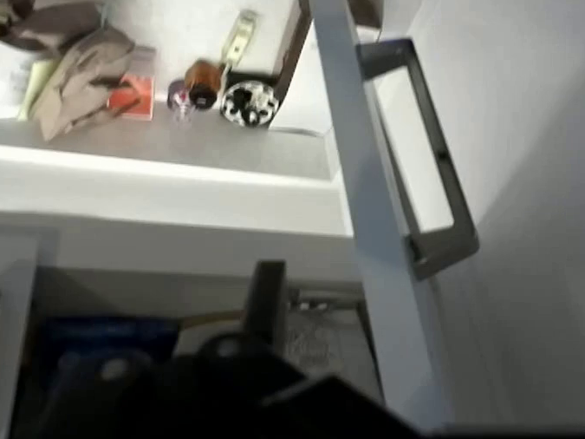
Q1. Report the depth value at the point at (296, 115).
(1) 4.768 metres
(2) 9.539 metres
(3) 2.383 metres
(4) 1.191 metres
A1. 4

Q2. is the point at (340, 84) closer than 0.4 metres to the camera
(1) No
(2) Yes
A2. 2

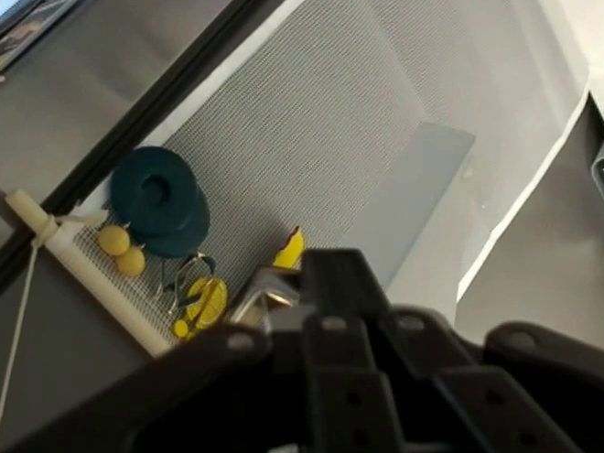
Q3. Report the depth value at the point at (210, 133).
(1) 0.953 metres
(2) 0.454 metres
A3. 2

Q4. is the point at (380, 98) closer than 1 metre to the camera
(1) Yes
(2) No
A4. 1

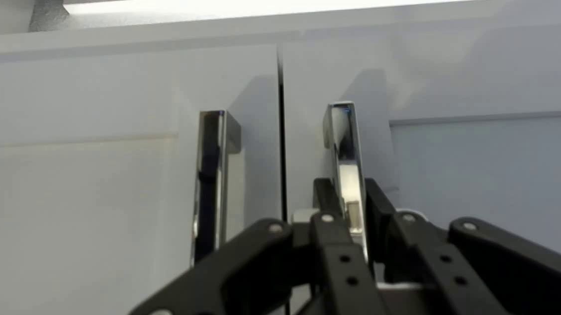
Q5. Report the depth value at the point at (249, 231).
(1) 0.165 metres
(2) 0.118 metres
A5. 2

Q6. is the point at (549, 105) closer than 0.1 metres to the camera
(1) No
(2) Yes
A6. 1

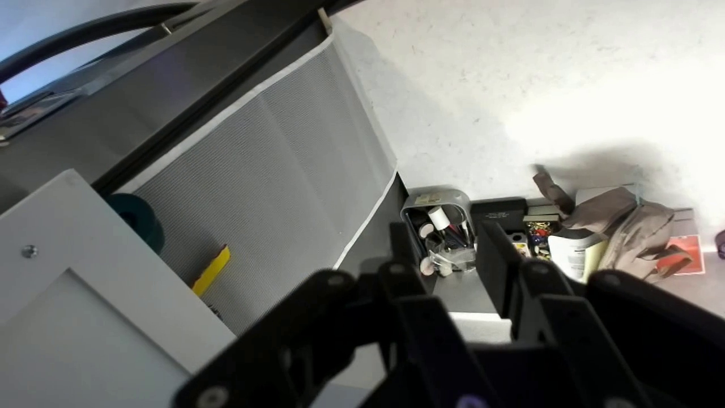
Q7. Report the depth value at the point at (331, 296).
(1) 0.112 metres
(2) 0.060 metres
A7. 1

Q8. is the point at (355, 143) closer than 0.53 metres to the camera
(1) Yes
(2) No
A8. 2

